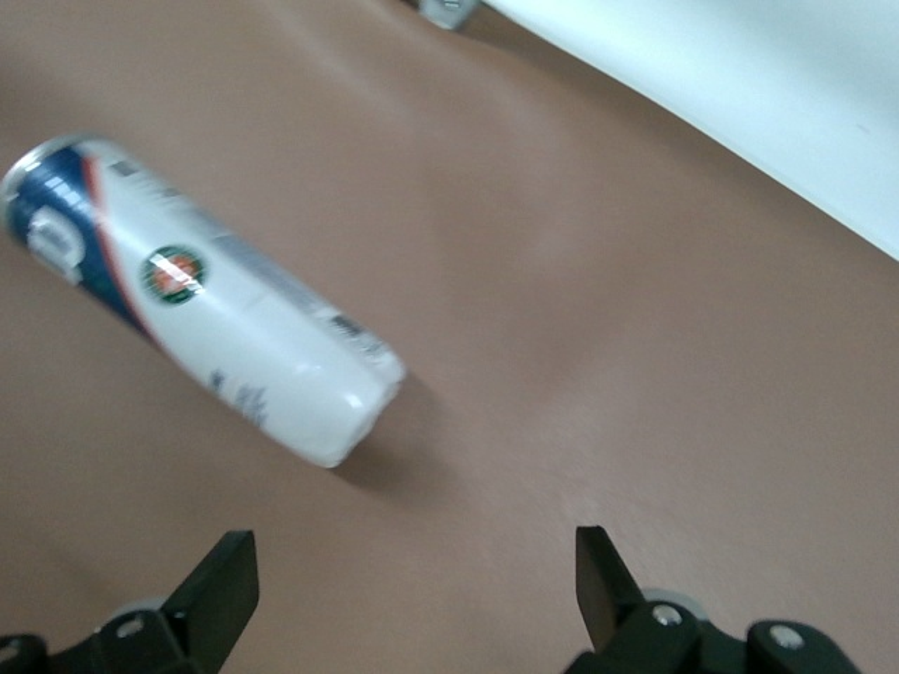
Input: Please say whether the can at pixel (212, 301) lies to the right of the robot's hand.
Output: no
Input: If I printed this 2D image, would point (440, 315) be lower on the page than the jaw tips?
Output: no
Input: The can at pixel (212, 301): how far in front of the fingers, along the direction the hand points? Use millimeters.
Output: approximately 97 millimeters
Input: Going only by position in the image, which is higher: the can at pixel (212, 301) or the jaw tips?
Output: the can at pixel (212, 301)
